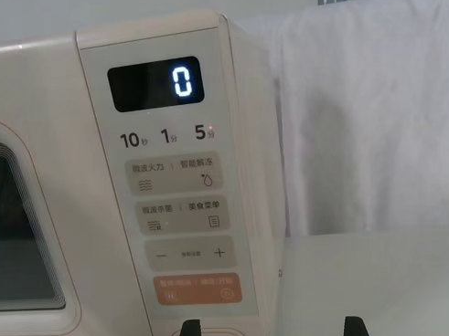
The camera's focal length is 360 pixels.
Q1. If I'm looking through this camera, how far away is the orange key?
A1. 0.237 metres.

Q2. Estimate the actual length of the display.
A2. 0.051 metres.

Q3. What length does the orange key have?
A3. 0.058 metres.

Q4. At what distance from the camera does the display appear?
A4. 0.194 metres.

Q5. How wide do my fingers need to spread to hold the display?
A5. 0.024 metres.

Q6. Length of the straight line joining the display seen at [156, 84] and the orange key seen at [198, 288]?
A6. 0.128 metres.

